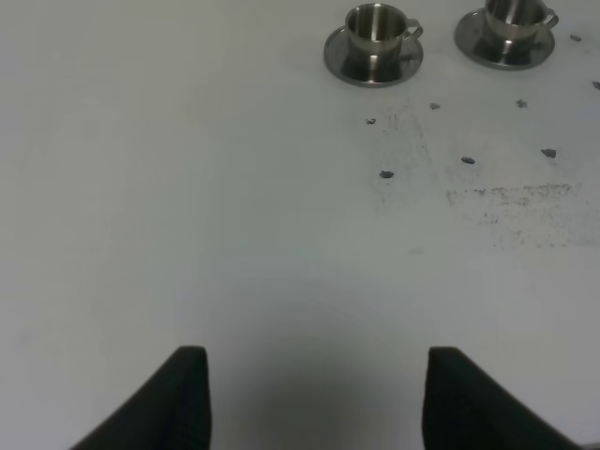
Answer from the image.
How far is the spot at (x=1, y=208) from where the picture was taken? Answer in a sentence.
The spot at (x=1, y=208) appears at a camera distance of 44.8 cm.
Say how far the spot at (x=328, y=277) is from the spot at (x=532, y=74). Answer in a sentence.
The estimated distance from the spot at (x=532, y=74) to the spot at (x=328, y=277) is 29.9 cm.
Identify the one closer to the camera: the spot at (x=307, y=311) or the spot at (x=532, y=74). Answer in a sentence.
Of the spot at (x=307, y=311) and the spot at (x=532, y=74), the one in front from the camera's view is the spot at (x=307, y=311).
Which is nearer in depth, the spot at (x=328, y=277) or the spot at (x=90, y=412)? Answer in a sentence.
Of the spot at (x=90, y=412) and the spot at (x=328, y=277), the one nearer the lens is the spot at (x=90, y=412).
The spot at (x=513, y=43) — depth? Answer in a sentence.
From the lens, the spot at (x=513, y=43) is about 53.4 cm away.
